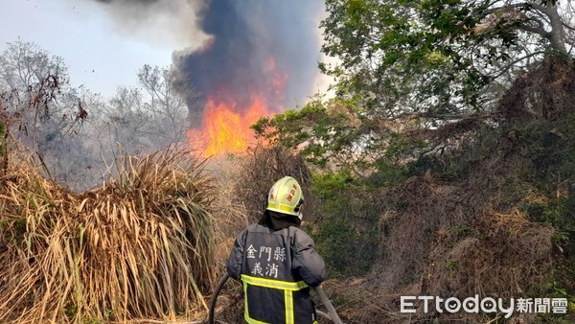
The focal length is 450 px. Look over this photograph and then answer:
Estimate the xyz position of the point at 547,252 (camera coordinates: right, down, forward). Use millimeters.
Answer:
(2580, 898, 4480)

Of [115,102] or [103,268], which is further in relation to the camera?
[115,102]

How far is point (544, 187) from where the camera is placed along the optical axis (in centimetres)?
571

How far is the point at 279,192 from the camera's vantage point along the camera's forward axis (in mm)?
2918

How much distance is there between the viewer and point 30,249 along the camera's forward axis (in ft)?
15.4

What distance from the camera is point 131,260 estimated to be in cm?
482

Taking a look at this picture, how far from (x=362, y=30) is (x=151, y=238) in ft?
27.0

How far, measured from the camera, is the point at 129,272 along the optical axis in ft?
16.2

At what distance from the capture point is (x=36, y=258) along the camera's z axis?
4.73m

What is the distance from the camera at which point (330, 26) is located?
1280 centimetres

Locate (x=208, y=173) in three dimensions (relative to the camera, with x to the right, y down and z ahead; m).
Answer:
(-1.10, 0.15, 6.27)

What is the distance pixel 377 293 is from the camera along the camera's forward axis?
5.70m

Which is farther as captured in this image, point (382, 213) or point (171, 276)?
point (382, 213)

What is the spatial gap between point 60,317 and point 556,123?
6.46 meters

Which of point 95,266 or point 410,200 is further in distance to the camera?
point 410,200

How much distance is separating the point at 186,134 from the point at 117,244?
102ft

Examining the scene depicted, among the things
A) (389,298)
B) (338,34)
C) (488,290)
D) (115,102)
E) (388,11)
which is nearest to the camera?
(488,290)

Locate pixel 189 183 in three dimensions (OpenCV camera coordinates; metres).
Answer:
(-1.27, 0.28, 5.86)

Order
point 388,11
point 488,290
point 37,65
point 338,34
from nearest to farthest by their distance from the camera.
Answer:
point 488,290 < point 388,11 < point 338,34 < point 37,65

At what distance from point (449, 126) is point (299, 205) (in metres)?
5.14

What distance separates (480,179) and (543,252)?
1879 mm

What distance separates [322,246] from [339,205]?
82 centimetres

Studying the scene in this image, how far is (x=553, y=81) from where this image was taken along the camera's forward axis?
634cm
